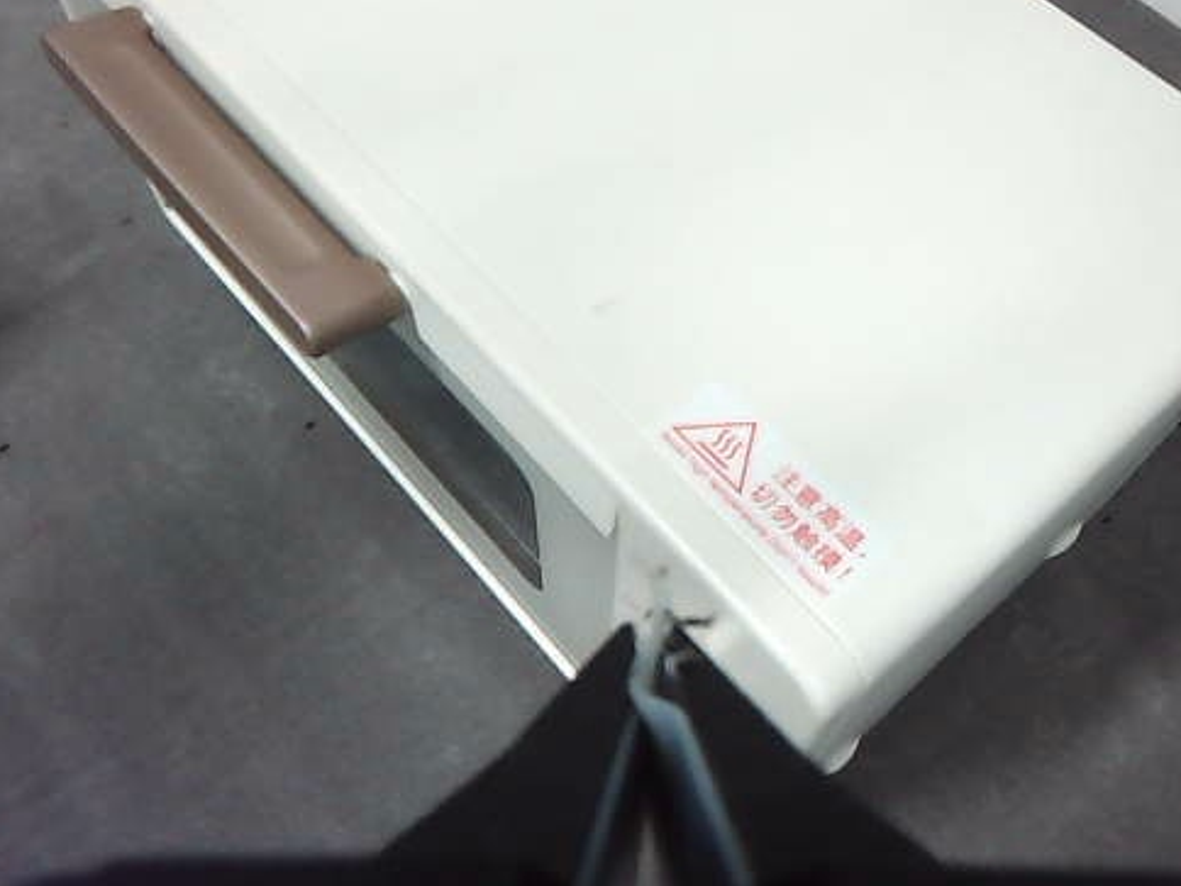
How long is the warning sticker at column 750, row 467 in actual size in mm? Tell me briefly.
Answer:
About 51 millimetres.
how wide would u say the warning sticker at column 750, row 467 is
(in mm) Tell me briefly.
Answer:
19 millimetres
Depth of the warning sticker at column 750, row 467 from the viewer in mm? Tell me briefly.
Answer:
Looks like 233 millimetres.
